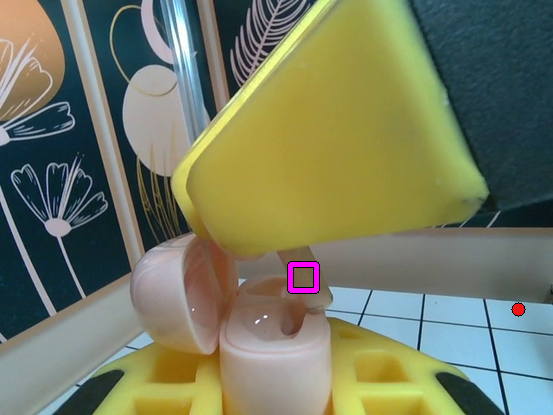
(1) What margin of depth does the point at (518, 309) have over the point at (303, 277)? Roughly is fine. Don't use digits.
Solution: fifty centimetres
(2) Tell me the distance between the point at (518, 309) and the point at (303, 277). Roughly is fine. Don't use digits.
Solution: sixty-six centimetres
